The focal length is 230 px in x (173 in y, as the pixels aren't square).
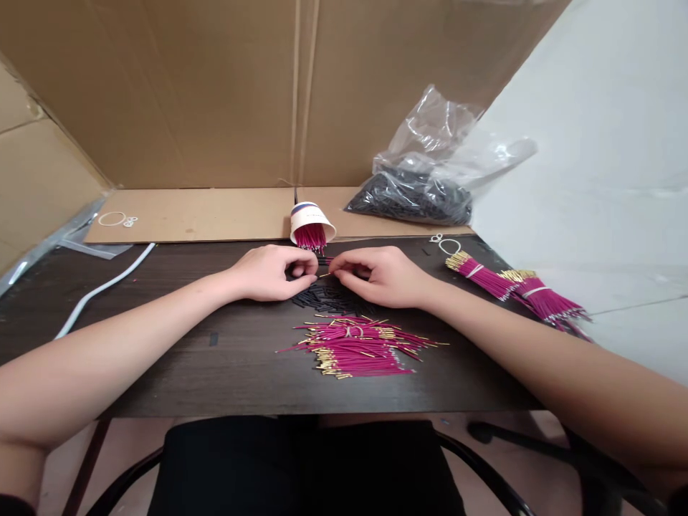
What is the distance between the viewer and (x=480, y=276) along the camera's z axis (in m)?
0.399

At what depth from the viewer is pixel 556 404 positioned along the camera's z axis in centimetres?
27.4

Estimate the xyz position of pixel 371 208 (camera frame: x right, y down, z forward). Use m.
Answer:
(0.047, -0.123, 0.454)

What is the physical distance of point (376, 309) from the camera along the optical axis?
0.331 meters

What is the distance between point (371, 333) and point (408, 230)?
0.278 m

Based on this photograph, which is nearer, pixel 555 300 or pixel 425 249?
pixel 555 300

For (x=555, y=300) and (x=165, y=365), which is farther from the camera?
(x=555, y=300)

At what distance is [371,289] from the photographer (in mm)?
295

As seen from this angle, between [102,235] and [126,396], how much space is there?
327 millimetres

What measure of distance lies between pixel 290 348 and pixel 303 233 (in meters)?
0.234

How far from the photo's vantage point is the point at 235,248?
362 mm

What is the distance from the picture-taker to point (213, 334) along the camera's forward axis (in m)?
0.257

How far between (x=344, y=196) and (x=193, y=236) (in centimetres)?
33.1

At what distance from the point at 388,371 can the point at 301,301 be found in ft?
0.481

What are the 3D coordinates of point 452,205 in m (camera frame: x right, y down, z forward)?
(0.174, -0.116, 0.435)

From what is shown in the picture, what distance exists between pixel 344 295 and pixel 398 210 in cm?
23.5

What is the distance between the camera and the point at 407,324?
1.072ft

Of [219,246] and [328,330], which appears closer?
[328,330]

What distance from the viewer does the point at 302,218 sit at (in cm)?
36.3

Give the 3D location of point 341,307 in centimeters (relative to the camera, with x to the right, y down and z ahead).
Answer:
(-0.6, 9.0, 32.0)

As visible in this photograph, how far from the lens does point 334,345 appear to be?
0.900 ft
